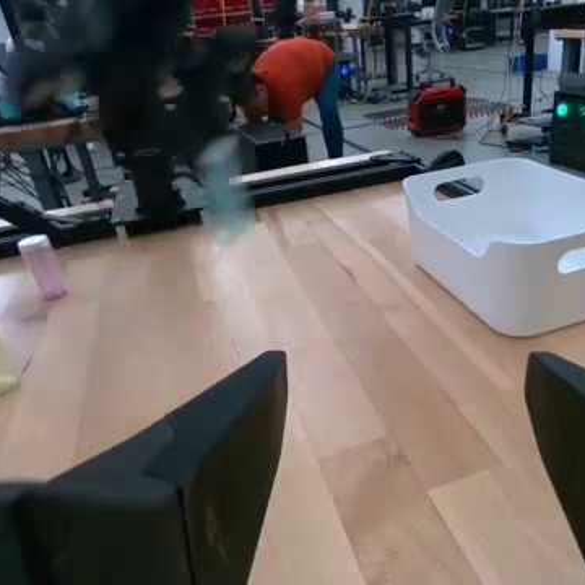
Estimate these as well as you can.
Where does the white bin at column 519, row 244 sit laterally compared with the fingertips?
right by 96 millimeters
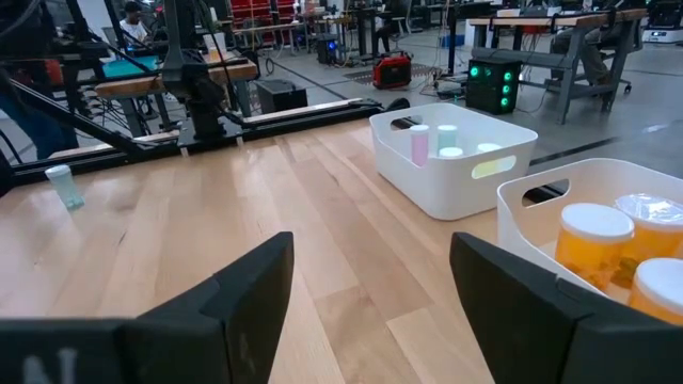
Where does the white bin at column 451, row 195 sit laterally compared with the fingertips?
right by 110 millimeters
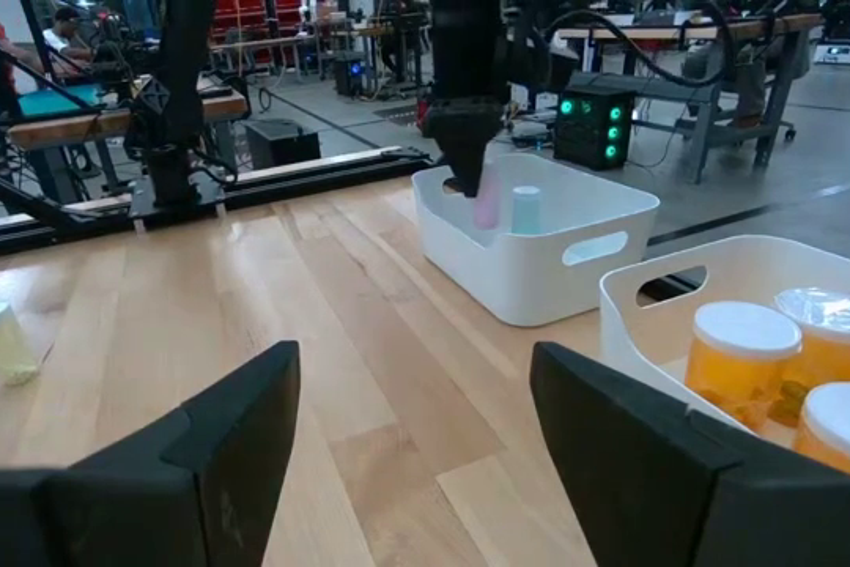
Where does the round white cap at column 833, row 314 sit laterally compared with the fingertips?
right by 229 millimeters
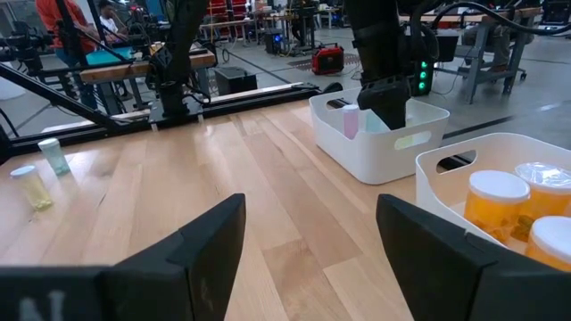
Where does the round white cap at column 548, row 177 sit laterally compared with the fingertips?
right by 228 millimeters
